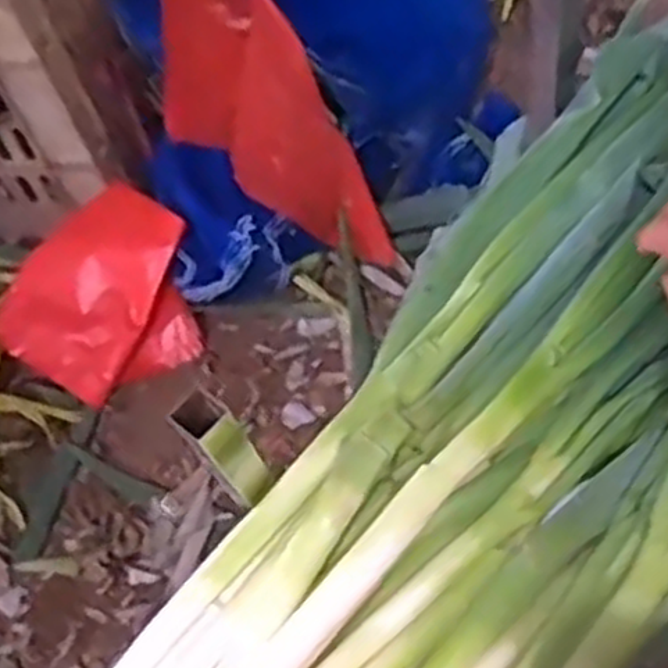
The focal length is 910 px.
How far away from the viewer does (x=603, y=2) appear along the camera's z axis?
4.302ft

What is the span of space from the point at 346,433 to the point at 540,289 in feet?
0.506

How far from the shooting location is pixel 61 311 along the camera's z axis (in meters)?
1.046

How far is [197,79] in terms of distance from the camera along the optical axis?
1047 millimetres

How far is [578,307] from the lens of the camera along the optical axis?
0.561 meters

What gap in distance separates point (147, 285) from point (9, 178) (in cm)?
20.8

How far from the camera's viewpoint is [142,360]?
3.435ft

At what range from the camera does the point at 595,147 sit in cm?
61.8

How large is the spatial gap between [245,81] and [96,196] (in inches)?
8.37

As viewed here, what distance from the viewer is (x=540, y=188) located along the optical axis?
2.056 feet

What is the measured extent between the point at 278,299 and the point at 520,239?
48.1cm

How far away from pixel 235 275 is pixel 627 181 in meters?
0.528

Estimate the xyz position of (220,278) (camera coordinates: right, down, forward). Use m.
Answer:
(-0.114, -0.051, 1.032)

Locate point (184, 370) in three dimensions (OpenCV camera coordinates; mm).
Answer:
(-159, 46, 1056)

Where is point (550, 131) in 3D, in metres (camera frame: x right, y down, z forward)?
(0.148, -0.133, 0.634)

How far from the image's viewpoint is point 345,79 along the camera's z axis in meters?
1.161

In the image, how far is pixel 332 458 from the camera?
576 millimetres

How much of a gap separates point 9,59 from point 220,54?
0.198 meters
